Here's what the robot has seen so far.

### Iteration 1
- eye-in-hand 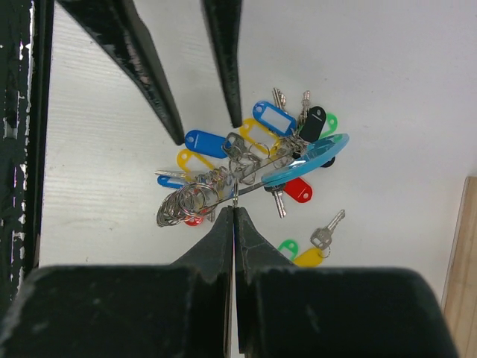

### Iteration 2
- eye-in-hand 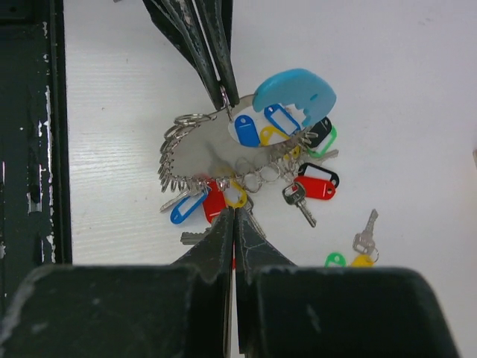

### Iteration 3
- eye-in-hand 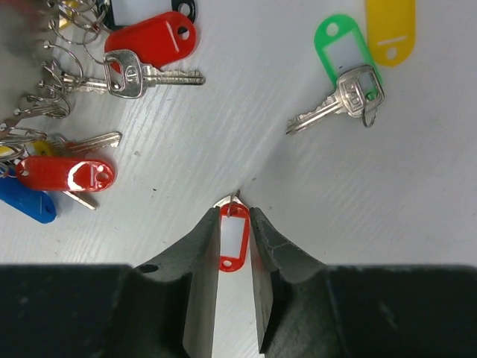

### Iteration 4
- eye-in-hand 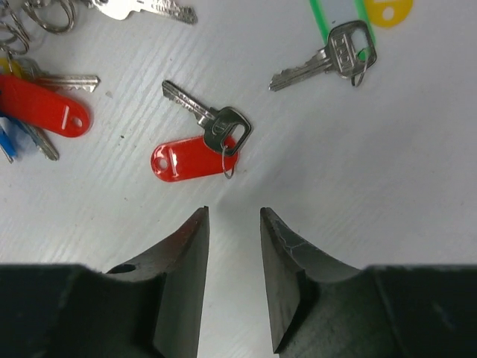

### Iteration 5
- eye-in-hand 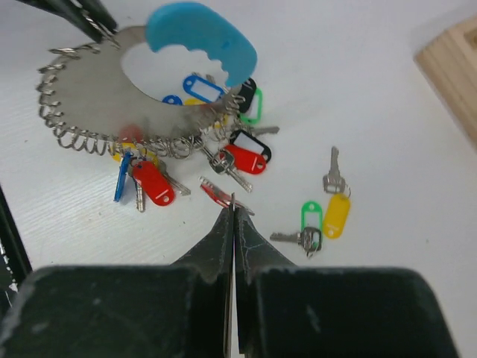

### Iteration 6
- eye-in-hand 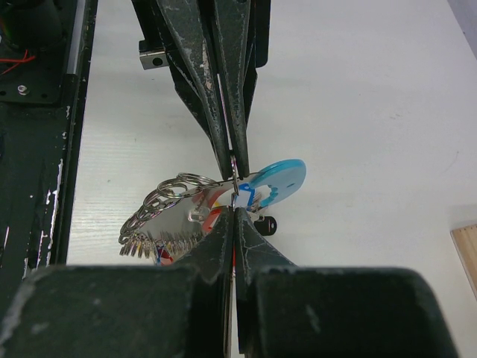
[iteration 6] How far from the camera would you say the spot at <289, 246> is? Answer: 33.5 centimeters.
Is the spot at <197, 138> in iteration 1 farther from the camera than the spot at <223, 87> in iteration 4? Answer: Yes.
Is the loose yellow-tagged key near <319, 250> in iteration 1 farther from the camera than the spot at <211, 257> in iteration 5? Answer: Yes.
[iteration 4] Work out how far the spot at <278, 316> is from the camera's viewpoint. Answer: 8.3 centimeters.
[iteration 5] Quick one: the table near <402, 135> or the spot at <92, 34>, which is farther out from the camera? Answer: The table near <402, 135>.
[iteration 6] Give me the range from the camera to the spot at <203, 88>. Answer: 12.6 centimeters.
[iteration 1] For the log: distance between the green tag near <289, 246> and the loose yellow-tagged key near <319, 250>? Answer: 3.7 centimeters.
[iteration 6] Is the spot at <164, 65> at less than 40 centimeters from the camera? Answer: Yes.
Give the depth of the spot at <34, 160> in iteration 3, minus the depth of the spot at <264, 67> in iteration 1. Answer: -14.2 centimeters.
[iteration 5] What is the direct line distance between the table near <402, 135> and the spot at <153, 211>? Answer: 29.1 centimeters.
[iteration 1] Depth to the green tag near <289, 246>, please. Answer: 32.8 centimeters.
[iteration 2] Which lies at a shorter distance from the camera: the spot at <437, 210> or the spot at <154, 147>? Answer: The spot at <154, 147>.
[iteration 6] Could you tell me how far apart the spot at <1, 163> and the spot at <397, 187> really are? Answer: 47.9 centimeters.
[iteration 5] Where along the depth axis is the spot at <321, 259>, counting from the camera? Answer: 29.0 centimeters.
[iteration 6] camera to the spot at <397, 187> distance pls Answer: 40.6 centimeters.
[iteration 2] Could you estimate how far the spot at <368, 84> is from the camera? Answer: 35.7 centimeters.
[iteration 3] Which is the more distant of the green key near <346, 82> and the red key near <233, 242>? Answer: The red key.
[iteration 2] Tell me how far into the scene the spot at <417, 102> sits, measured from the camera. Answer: 36.7 centimeters.
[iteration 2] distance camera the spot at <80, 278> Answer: 3.4 centimeters.
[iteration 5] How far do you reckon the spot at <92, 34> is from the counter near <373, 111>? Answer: 30.6 centimeters.
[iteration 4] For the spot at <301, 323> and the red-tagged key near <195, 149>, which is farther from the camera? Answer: The red-tagged key near <195, 149>.
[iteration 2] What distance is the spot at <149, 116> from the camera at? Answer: 29.6 centimeters.
